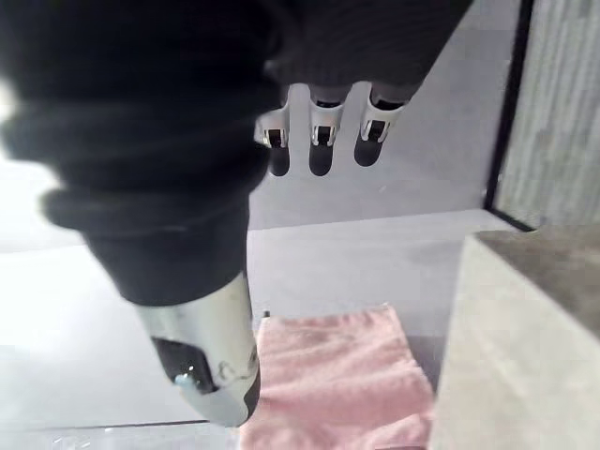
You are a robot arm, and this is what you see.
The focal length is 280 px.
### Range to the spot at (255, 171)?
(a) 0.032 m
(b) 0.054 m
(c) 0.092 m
(b)

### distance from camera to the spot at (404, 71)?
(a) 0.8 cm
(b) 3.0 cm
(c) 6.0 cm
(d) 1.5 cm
(c)

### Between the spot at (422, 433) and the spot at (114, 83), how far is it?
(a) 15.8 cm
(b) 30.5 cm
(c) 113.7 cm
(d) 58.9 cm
(d)

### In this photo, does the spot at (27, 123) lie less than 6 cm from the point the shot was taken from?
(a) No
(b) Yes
(b)

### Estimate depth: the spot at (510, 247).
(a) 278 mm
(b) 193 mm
(b)

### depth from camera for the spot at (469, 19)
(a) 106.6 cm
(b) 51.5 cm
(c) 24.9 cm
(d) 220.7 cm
(a)

